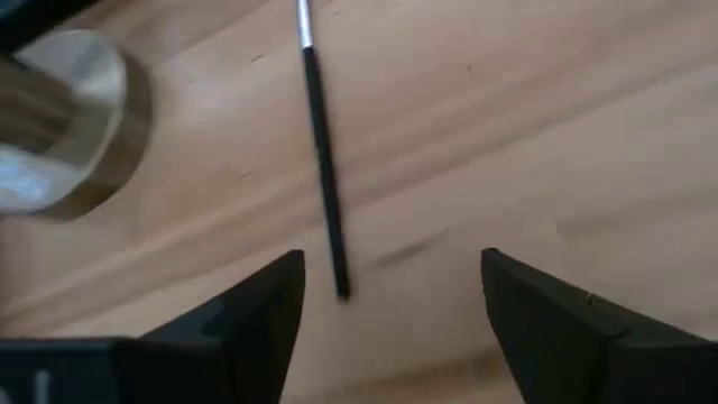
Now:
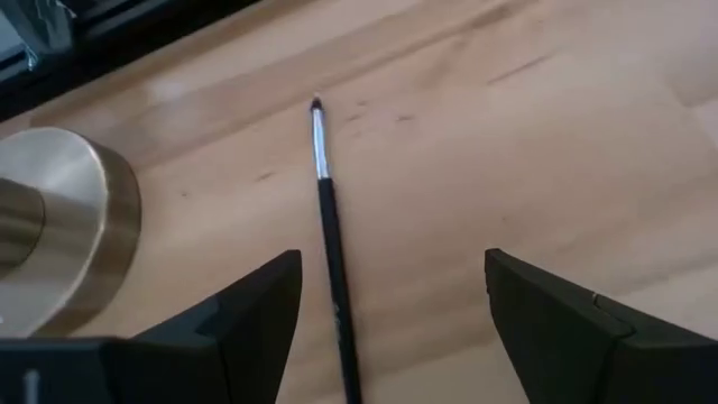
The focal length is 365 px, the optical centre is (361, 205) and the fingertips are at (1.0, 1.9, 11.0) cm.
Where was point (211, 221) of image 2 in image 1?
[213, 100]
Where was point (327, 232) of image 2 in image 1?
[310, 94]
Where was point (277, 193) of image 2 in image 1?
[268, 68]
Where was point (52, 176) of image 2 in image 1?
[80, 74]
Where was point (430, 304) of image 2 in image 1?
[401, 144]
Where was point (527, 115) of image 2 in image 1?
out of view
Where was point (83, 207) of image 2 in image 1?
[104, 98]
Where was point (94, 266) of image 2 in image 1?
[113, 148]
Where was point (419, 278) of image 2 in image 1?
[391, 124]
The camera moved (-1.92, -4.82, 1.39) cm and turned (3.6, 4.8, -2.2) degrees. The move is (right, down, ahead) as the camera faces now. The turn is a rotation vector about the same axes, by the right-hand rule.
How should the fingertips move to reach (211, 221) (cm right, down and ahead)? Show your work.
In image 1: (213, 100)
Lens distortion: small
Without the rotation = (213, 100) rotated by (-3.6, -4.8, 2.2) degrees = (183, 115)
Disparity in y = 115 - 221 = -106 px
Pixels from centre = 115 - 205 = -90 px
Depth = (focal length * move down - pixels from centre * move ahead) / disparity = (365 * (-4.82) - (-90) * 1.39) / (-106) = (-1759.3 - (-125.1)) / (-106) = -1634.2 / (-106) = 15.4 cm
Right of the camera = (x - centre x) * depth / focal length = (211 - 361) * 15.4 / 365 = -6.3 cm
Down from the camera = (y - centre y) * depth / focal length = (221 - 205) * 15.4 / 365 = 0.7 cm
From the fingertips = (right, down, depth) - fingertips = (-6.3, 0.7, 15.4) - (1.0, 1.9, 11.0) = (-7.3, -1.2, 4.4) cm
Between the fingers? no
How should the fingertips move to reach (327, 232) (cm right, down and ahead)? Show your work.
In image 1: (310, 94)
Lens distortion: small
Without the rotation = (310, 94) rotated by (-3.6, -4.8, 2.2) degrees = (283, 115)
Disparity in y = 115 - 232 = -117 px
Pixels from centre = 115 - 205 = -90 px
Depth = (focal length * move down - pixels from centre * move ahead) / disparity = (365 * (-4.82) - (-90) * 1.39) / (-117) = (-1759.3 - (-125.1)) / (-117) = -1634.2 / (-117) = 14.0 cm
Right of the camera = (x - centre x) * depth / focal length = (327 - 361) * 14.0 / 365 = -1.3 cm
Down from the camera = (y - centre y) * depth / focal length = (232 - 205) * 14.0 / 365 = 1.0 cm
From the fingertips = (right, down, depth) - fingertips = (-1.3, 1.0, 14.0) - (1.0, 1.9, 11.0) = (-2.3, -0.9, 3.0) cm
Between the fingers? no
